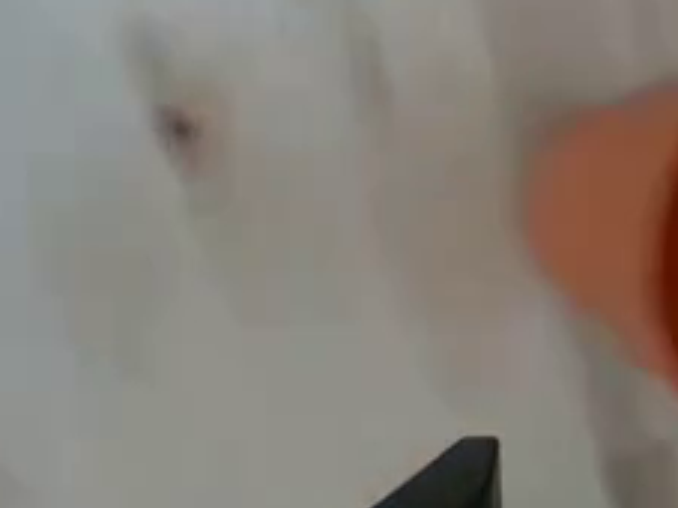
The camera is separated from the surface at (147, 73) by 25.4 cm.
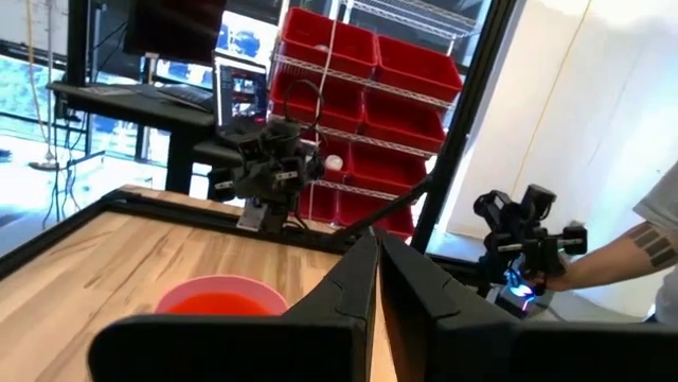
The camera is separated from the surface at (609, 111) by 304.8 cm.
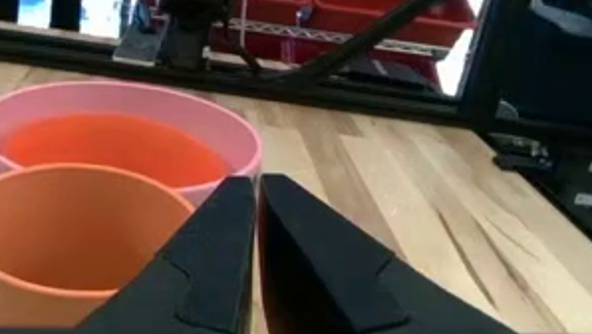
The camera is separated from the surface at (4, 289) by 17.3 cm.
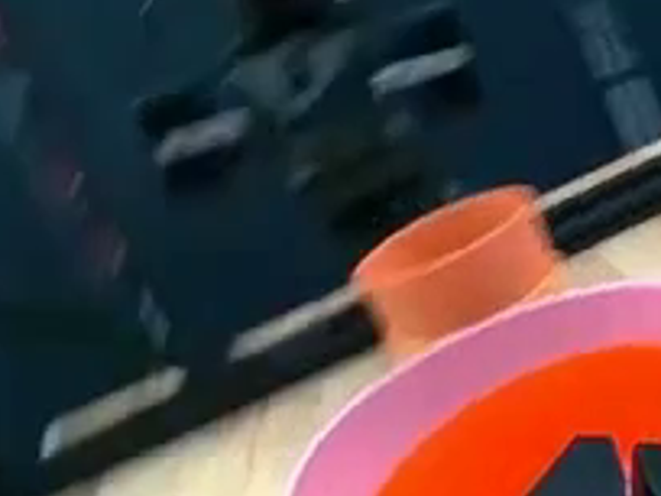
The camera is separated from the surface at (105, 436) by 75.7 cm.
